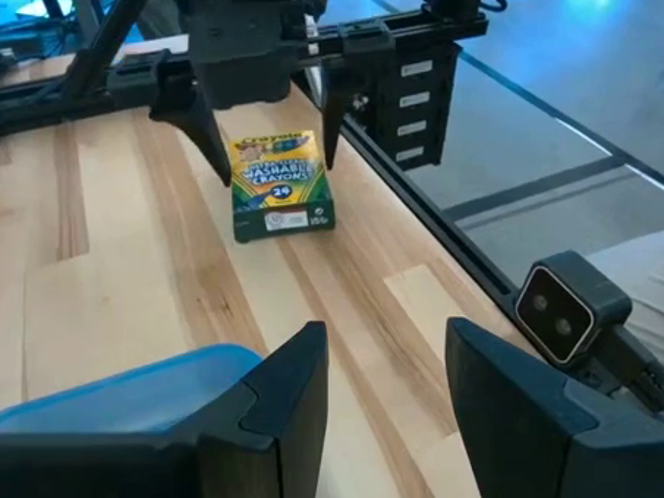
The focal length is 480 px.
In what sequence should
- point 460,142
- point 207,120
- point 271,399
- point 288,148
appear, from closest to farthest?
point 271,399
point 207,120
point 288,148
point 460,142

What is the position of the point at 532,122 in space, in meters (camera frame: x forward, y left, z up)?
(2.210, -0.942, 0.594)

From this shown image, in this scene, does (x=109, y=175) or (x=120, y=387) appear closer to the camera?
(x=120, y=387)

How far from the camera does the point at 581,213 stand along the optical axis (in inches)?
67.37

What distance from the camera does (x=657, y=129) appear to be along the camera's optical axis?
2126 mm

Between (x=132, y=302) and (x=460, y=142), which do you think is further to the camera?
(x=460, y=142)

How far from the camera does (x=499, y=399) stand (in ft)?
0.25

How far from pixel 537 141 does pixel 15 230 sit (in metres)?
2.11

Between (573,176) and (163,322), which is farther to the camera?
(573,176)

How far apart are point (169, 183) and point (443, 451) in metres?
0.30

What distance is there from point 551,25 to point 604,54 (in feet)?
1.69

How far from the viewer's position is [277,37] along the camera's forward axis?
253mm

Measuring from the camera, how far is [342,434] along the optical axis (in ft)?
0.80

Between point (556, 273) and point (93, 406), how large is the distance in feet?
0.79

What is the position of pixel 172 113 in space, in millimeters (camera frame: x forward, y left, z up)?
(315, 105, 89)

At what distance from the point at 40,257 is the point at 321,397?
13.01 inches

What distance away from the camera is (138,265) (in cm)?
33.7

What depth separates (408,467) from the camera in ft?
0.75

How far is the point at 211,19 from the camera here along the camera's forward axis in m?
0.26

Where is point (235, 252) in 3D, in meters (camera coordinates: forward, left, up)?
(0.344, 0.069, -0.003)

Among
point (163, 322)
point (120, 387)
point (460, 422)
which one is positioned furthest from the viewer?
point (163, 322)

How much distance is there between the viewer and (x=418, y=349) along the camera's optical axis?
278 millimetres

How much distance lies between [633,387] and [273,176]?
26.1 cm
